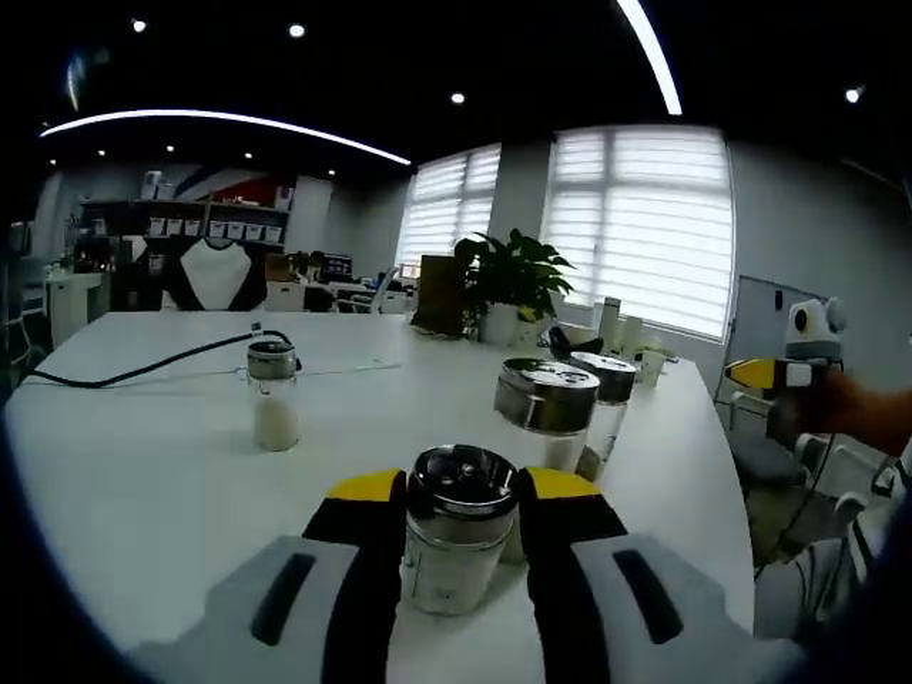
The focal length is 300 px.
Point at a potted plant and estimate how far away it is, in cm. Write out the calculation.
Pixel: (515, 277)
Edges: (465, 294), (560, 276)
Size in the image = sqrt((560 - 465)**2 + (294 - 276)**2) = 97 px
True size ~ 29.6 cm
Depth = focal length * true size / size in the image = 300 * 29.6 / 97 = 91.5 cm
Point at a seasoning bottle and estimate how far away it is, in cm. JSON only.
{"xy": [271, 376], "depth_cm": 19.9}
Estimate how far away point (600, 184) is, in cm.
216.8
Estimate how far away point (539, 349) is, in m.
0.947
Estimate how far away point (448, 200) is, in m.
3.507
